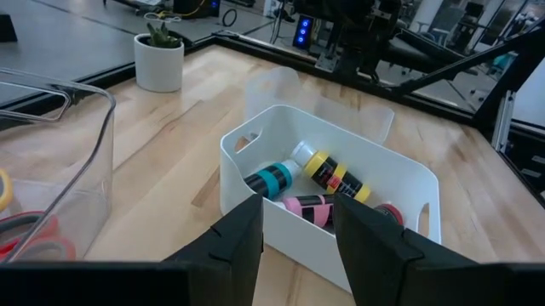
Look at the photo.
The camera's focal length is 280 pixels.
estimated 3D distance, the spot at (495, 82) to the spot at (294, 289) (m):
0.699
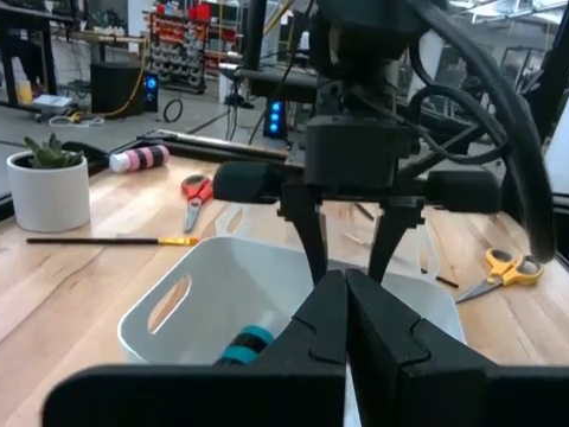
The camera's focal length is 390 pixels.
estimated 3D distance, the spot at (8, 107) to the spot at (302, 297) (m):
4.559
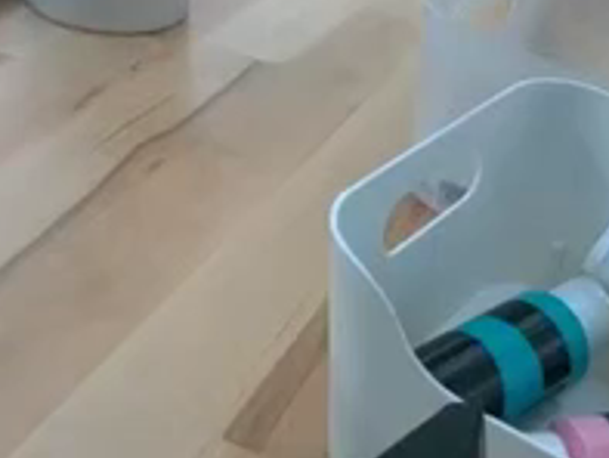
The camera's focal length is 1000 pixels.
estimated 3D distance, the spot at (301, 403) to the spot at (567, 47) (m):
0.233
